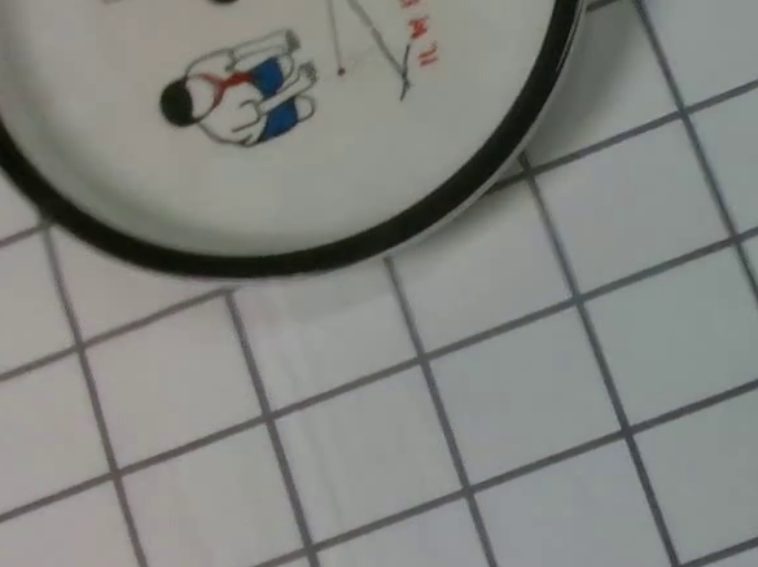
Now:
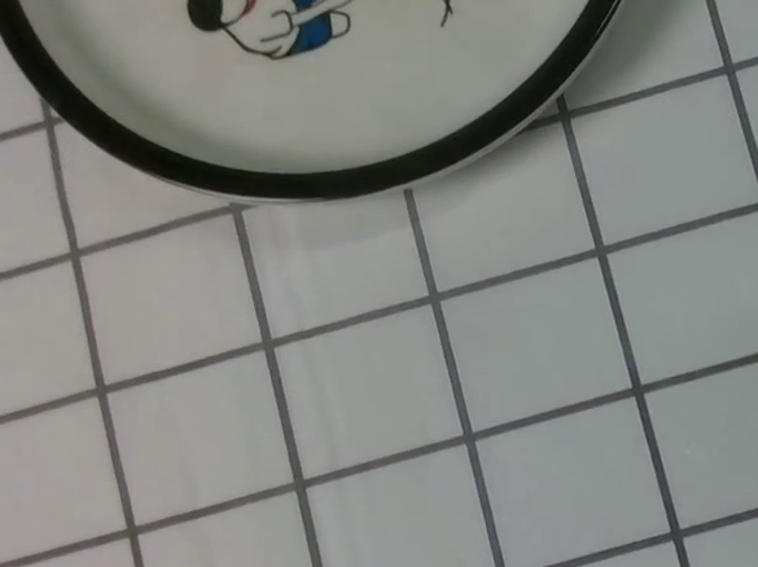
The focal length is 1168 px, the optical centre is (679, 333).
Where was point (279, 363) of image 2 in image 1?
[280, 434]
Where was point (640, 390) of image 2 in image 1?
[629, 431]
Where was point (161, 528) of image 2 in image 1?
out of view
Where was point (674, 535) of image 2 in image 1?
out of view
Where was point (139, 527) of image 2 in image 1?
out of view
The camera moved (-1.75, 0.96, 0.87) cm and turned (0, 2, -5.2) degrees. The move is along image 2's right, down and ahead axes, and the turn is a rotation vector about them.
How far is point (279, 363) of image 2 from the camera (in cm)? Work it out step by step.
Match in image 1: (280, 434)
Lens distortion: small
Corrected for the turn = (280, 434) rotated by (0, -2, 5.2) degrees = (226, 396)
Shift in x = 226 - 279 = -53 px
Pixels from centre = 226 - 679 = -453 px
Depth = (focal length × move right - pixels from centre × move ahead) / shift = (1168 × (-1.75) - (-453) × 0.87) / (-53) = (-2044 - (-394.11)) / (-53) = -1649.89 / (-53) = 31.1 cm
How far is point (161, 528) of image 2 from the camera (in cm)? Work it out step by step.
Match in image 1: out of view, so can't triangulate
Depth by eye ≈ 30.9 cm
